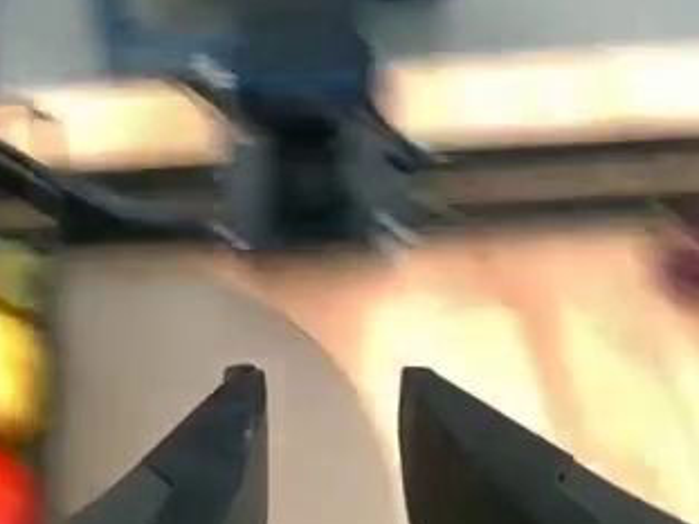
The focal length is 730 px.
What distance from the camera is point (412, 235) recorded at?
50.3 centimetres

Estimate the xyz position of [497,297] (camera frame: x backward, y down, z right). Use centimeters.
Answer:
(-47.6, 2.3, 9.1)

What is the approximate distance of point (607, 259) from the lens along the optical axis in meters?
0.50

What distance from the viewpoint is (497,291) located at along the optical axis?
0.48m

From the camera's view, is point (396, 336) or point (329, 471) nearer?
point (329, 471)

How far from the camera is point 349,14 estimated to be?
415mm

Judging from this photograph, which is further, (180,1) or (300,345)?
(180,1)

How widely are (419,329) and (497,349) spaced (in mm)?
47

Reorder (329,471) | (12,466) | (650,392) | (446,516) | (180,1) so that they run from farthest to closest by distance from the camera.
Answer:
(180,1) > (650,392) > (329,471) > (12,466) > (446,516)

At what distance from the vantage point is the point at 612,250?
0.51 m

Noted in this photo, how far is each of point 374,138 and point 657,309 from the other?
0.21 m

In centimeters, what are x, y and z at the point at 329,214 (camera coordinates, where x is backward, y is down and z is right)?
(-48.4, -3.1, -1.5)

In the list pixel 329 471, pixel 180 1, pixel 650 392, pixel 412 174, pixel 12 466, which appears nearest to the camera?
pixel 12 466

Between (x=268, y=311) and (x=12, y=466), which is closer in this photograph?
(x=12, y=466)

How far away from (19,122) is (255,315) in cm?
28.7

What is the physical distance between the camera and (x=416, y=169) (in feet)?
1.76

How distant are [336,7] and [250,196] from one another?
13.7 cm

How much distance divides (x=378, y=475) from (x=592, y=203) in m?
0.25

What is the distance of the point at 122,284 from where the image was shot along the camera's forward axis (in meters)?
0.47

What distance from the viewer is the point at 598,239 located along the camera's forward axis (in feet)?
1.69

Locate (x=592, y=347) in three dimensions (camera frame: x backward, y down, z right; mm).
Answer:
(-453, 51, 141)

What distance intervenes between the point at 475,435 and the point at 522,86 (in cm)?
58.2

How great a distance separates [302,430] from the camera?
0.40 metres
